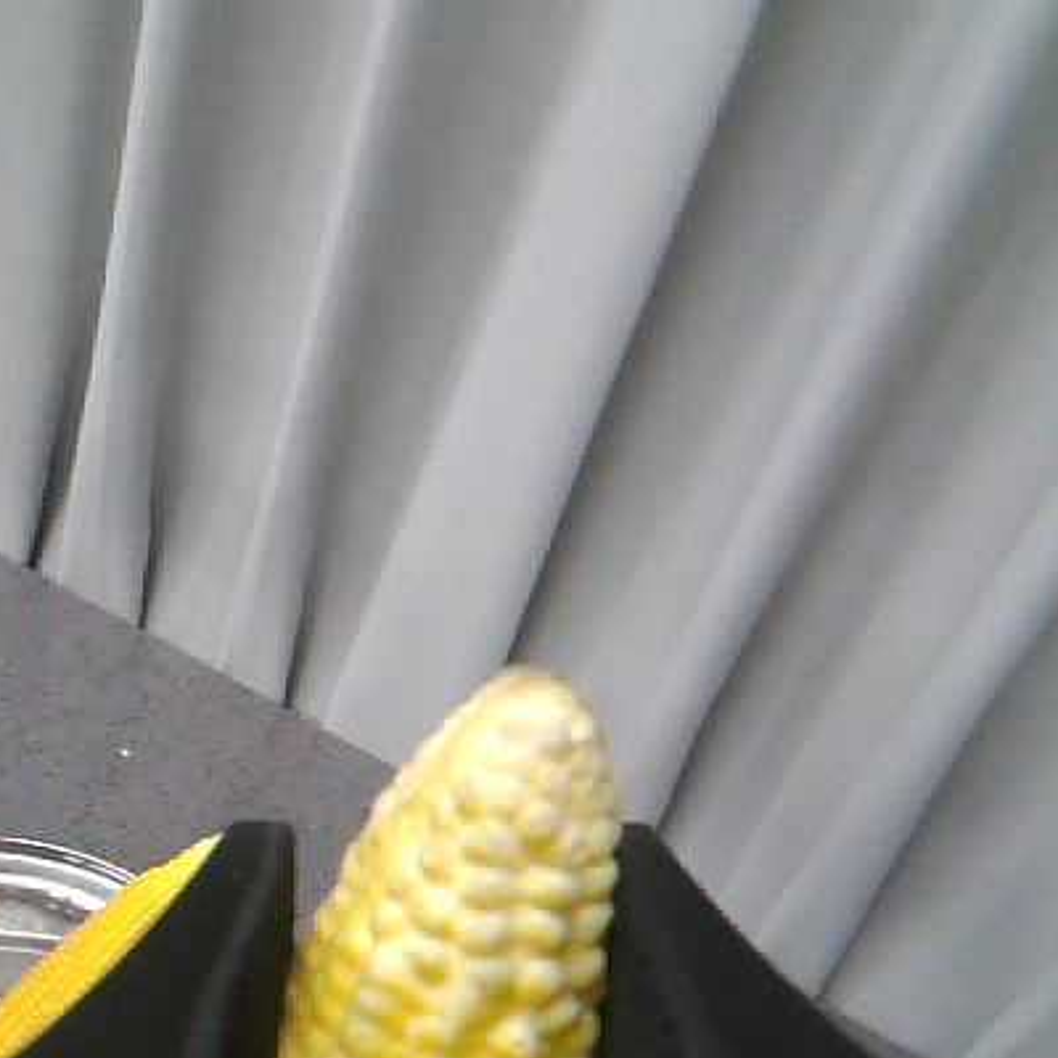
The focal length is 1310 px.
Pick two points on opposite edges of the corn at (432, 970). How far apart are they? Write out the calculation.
Physical size ≈ 2.5 cm
Edge pixels: (296, 966), (602, 975)
Size in pixels = √((602 - 296)² + (975 - 966)²) = 306 px
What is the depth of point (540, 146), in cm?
65.4
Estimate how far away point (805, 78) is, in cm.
59.2
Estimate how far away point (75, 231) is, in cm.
80.0
